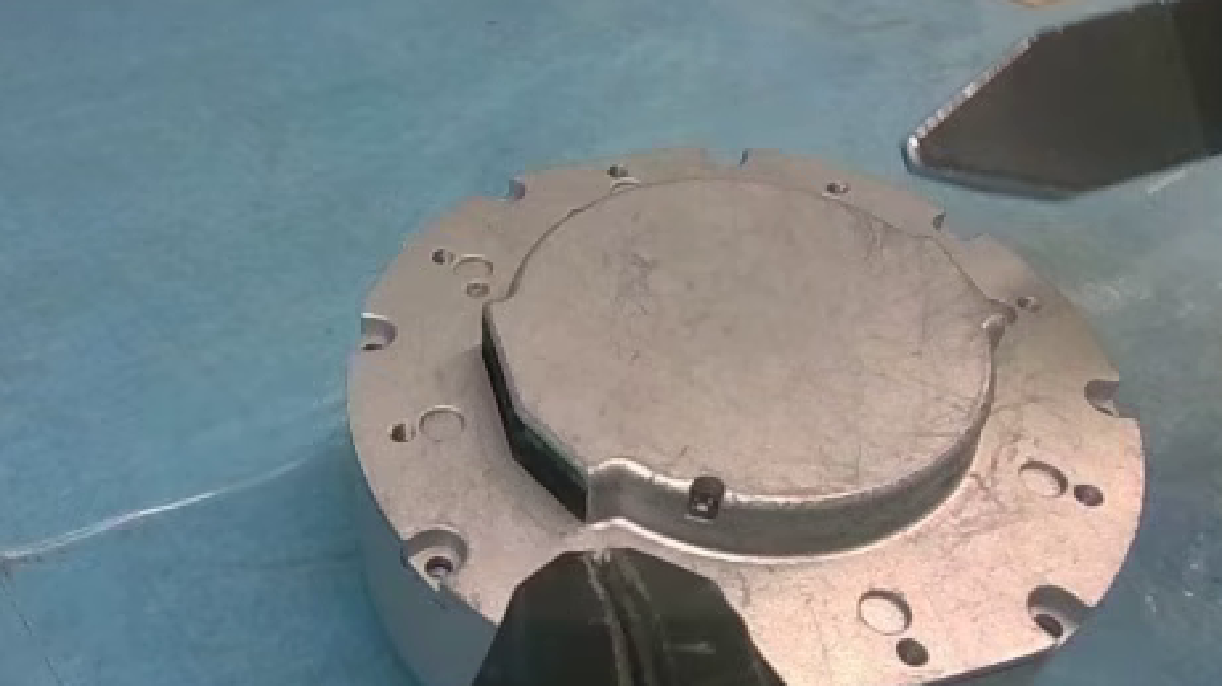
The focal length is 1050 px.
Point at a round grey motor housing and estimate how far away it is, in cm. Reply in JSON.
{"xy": [743, 369], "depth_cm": 12.3}
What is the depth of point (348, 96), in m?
0.262
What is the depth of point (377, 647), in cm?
14.1
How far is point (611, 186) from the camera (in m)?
0.152
